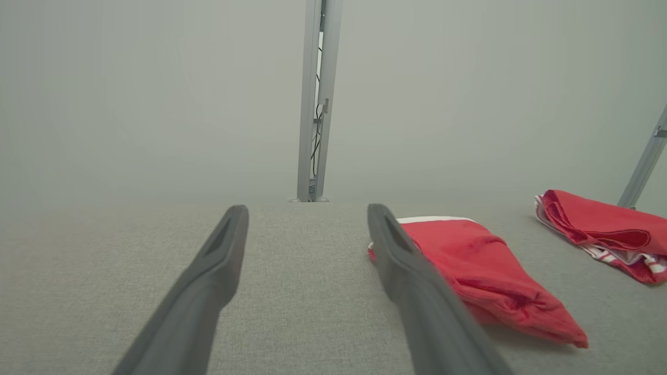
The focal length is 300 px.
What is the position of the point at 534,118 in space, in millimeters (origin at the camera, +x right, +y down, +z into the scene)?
(543, -187, 837)

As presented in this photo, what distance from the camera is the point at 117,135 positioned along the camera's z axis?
25.53 inches

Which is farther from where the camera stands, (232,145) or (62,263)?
(232,145)

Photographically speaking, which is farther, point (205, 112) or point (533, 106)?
point (533, 106)

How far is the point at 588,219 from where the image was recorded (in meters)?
0.476

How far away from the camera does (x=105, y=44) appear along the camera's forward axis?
57.4 centimetres

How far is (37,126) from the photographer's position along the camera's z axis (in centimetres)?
59.9

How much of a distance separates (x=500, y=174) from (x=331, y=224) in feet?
2.217

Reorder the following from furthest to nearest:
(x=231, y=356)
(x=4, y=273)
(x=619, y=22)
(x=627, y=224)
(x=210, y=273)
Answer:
(x=619, y=22), (x=627, y=224), (x=4, y=273), (x=231, y=356), (x=210, y=273)

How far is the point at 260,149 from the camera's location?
2.403 feet

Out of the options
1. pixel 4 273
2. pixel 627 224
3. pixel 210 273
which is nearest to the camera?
pixel 210 273

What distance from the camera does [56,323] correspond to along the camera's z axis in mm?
230

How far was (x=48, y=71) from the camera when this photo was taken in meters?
0.565

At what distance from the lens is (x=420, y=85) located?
0.753 m

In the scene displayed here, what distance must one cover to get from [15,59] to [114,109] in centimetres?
20.0

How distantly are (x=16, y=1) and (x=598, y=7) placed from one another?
128.2cm

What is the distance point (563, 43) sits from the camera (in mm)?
768

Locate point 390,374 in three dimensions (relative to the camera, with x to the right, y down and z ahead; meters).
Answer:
(0.043, 0.143, 0.228)

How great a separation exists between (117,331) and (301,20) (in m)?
0.642

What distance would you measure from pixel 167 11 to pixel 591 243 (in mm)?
833

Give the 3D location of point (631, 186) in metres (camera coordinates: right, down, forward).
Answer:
(0.953, -0.004, 0.980)

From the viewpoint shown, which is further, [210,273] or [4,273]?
[4,273]

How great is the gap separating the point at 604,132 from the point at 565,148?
12.4 cm
